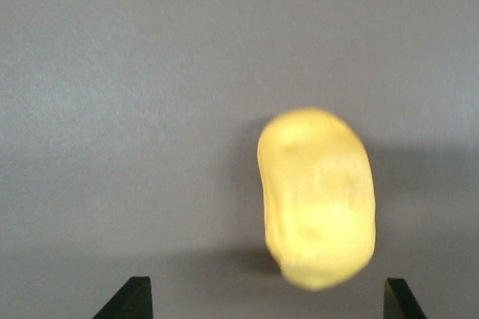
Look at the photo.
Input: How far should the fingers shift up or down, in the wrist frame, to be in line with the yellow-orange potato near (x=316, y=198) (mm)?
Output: 40 up
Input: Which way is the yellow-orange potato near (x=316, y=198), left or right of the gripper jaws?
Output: right
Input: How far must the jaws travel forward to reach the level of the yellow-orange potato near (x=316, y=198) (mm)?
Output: 24
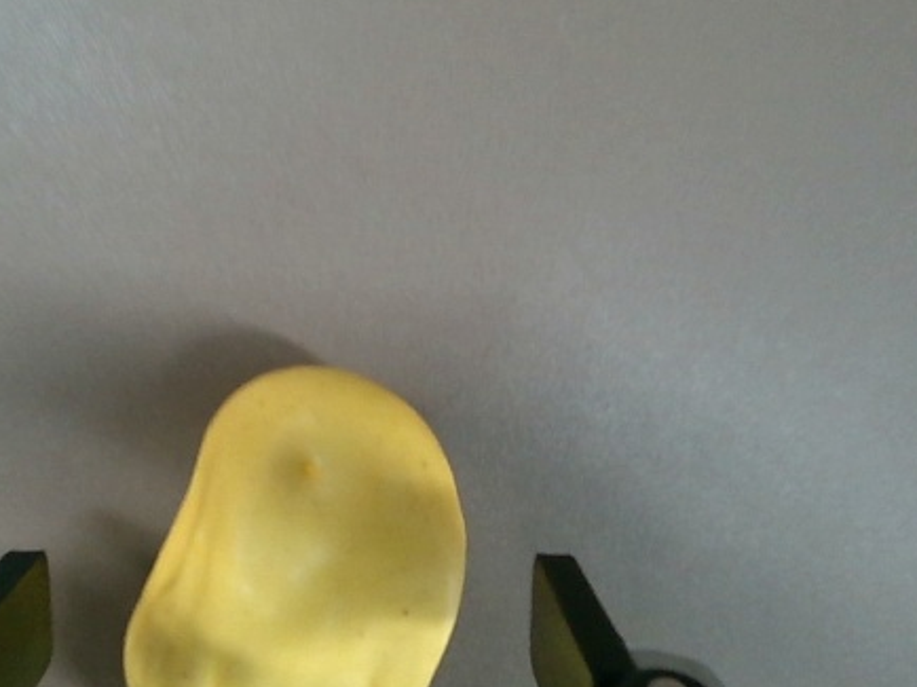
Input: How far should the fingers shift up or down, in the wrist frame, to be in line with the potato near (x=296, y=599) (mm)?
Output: 12 up
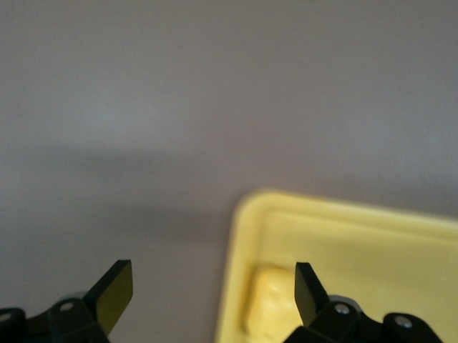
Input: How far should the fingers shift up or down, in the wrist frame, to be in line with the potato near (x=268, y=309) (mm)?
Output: 85 down
